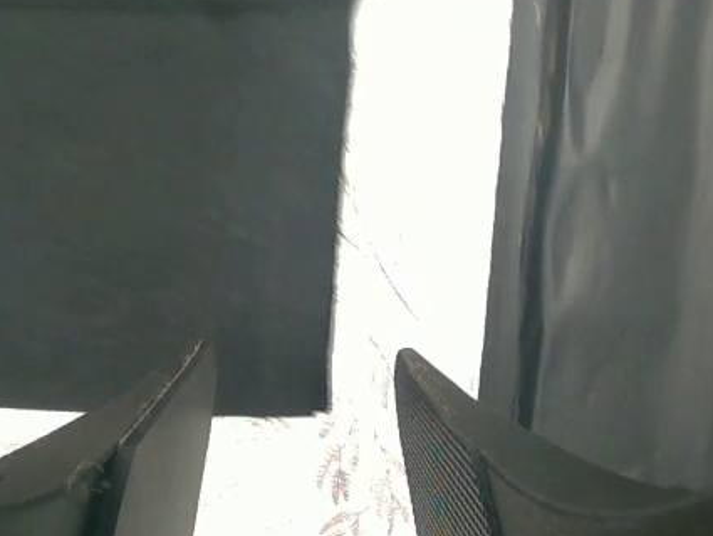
Prompt: If I'm looking through this camera, how far away is the spot at pixel (39, 78)?
1. 19cm
2. 9cm
Response: 1. 19cm

Prompt: If I'm looking through this camera, how far away is the spot at pixel (158, 306)?
1. 20cm
2. 37cm
Response: 1. 20cm

Prompt: If I'm looking through this camera, how far away is the spot at pixel (512, 229)?
1. 51cm
2. 78cm
3. 21cm
4. 33cm
Response: 3. 21cm

Prompt: If I'm looking through this camera, how far away is the spot at pixel (510, 152)?
1. 89cm
2. 185cm
3. 21cm
4. 43cm
Response: 3. 21cm

Prompt: If I'm looking through this camera, how far away is the spot at pixel (275, 135)?
1. 20cm
2. 10cm
3. 5cm
4. 2cm
Response: 1. 20cm

